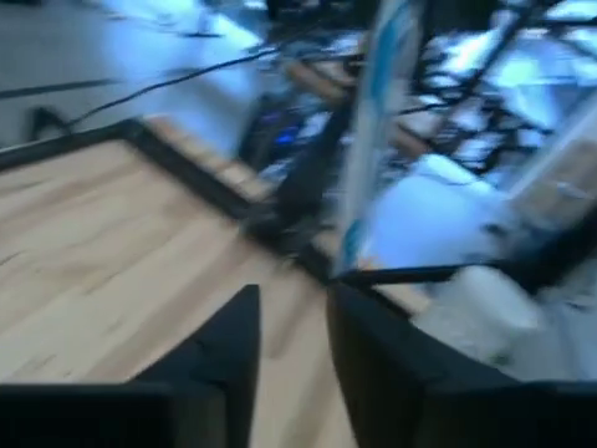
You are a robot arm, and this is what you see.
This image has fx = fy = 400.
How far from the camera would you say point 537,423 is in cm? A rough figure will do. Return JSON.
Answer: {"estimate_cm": 4}
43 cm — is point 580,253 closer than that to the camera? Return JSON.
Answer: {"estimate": false}
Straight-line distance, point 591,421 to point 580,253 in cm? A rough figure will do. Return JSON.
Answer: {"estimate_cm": 63}
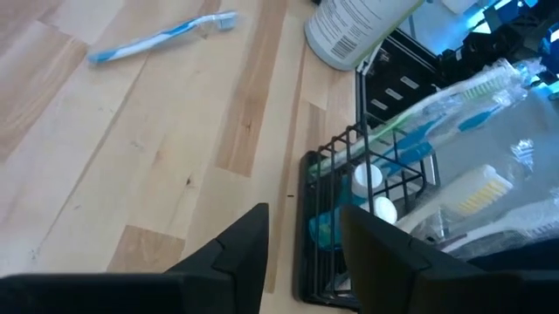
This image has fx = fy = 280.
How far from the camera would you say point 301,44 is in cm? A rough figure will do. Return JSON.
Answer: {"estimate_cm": 42}
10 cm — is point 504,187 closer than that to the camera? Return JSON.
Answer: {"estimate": false}
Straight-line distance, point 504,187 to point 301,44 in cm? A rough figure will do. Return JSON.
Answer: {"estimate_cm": 36}
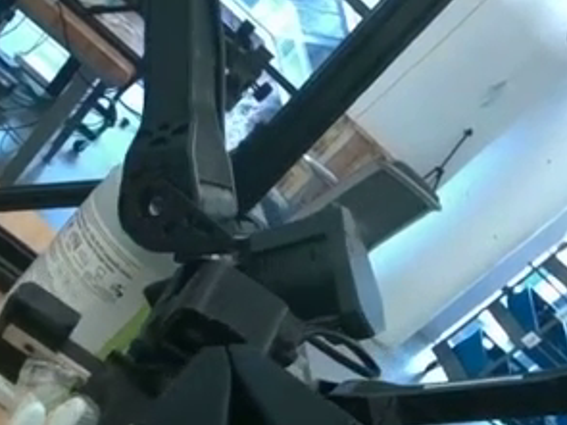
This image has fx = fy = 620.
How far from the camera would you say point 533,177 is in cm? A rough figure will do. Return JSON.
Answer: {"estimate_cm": 470}
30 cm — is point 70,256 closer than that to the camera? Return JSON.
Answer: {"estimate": false}
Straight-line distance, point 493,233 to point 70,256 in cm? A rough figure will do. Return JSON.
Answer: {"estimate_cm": 461}
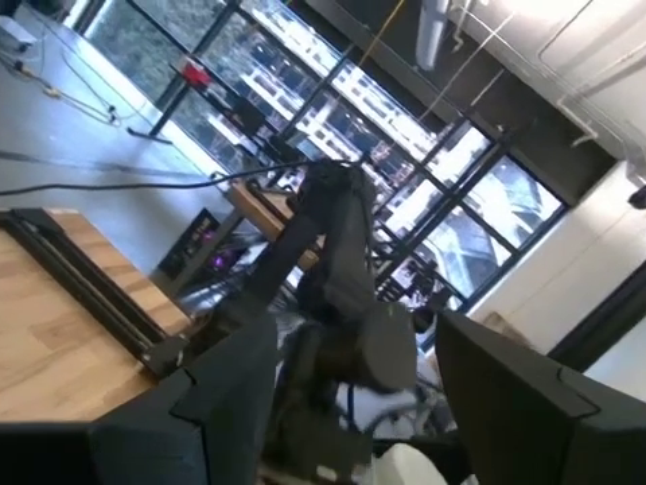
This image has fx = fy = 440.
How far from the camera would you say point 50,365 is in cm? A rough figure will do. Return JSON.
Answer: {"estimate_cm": 54}
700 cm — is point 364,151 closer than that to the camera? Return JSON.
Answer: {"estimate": true}
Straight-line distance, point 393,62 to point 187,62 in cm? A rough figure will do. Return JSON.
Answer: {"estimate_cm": 215}
